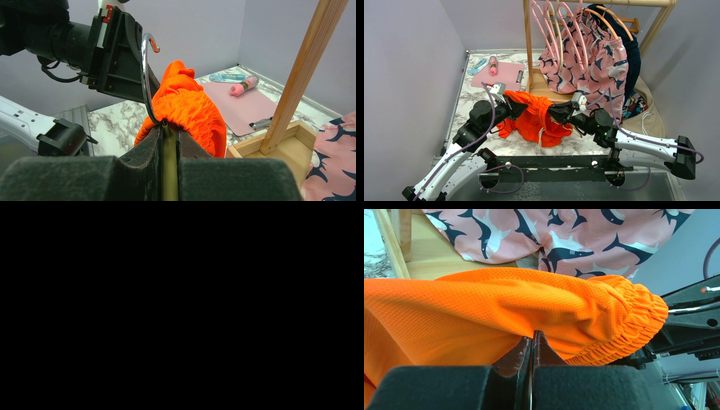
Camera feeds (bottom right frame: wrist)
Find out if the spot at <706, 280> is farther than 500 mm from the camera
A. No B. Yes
A. No

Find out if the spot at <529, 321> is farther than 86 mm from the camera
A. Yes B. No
A. Yes

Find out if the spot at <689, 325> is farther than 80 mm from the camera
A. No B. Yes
B. Yes

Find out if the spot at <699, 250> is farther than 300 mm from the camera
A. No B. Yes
B. Yes

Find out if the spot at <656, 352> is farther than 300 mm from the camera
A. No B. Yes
A. No

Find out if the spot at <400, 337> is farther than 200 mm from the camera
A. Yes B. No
B. No

